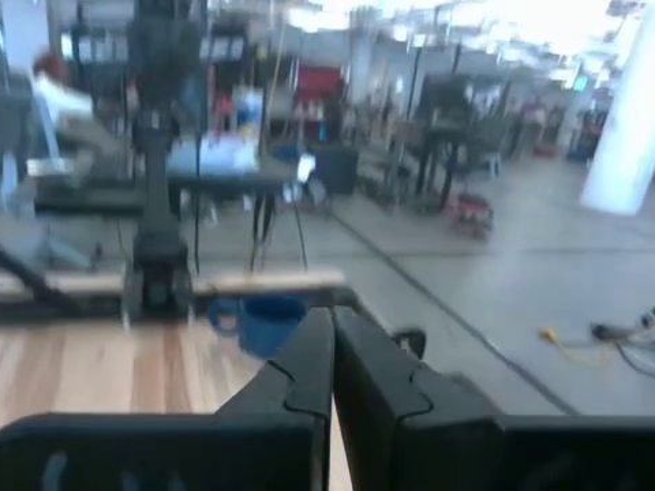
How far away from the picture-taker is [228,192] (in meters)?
1.242

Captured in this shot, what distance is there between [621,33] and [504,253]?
9.565 feet

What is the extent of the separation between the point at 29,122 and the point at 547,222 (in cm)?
500.7

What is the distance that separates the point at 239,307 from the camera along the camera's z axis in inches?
26.17

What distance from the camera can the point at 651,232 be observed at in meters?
5.294

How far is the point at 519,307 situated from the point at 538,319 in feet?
0.528

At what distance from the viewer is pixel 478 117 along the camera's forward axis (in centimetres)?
492.8

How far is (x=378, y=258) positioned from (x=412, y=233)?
813 mm

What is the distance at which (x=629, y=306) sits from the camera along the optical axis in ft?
11.223

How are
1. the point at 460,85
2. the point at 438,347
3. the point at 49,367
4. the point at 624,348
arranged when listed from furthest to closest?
1. the point at 460,85
2. the point at 624,348
3. the point at 438,347
4. the point at 49,367

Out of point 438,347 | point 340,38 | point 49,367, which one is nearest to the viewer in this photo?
point 49,367

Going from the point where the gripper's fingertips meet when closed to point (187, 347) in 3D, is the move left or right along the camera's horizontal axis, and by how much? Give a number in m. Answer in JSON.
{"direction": "left", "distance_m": 0.220}

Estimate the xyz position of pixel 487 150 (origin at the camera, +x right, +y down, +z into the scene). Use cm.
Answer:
(176.4, -105.3, 509.0)

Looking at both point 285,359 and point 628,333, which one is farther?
point 628,333

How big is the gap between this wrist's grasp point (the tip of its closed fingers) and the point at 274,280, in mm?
820

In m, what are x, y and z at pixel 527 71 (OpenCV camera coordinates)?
(2.106, -1.847, 4.889)

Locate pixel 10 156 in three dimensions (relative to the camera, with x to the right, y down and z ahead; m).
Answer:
(-1.765, -0.499, 2.303)

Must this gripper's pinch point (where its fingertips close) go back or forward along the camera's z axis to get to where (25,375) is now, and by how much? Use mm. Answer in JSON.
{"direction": "forward", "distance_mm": 444}

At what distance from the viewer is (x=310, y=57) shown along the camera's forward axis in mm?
4242

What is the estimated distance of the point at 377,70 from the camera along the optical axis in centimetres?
446.4

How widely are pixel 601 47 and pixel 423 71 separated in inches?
78.73

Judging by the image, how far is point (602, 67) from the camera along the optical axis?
504.6cm

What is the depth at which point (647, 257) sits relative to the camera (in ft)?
14.882

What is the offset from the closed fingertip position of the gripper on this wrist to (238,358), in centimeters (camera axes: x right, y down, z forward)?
(-13.9, 15.3, 56.0)

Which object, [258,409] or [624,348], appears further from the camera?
[624,348]

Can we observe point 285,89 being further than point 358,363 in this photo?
Yes

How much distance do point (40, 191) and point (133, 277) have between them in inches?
23.69
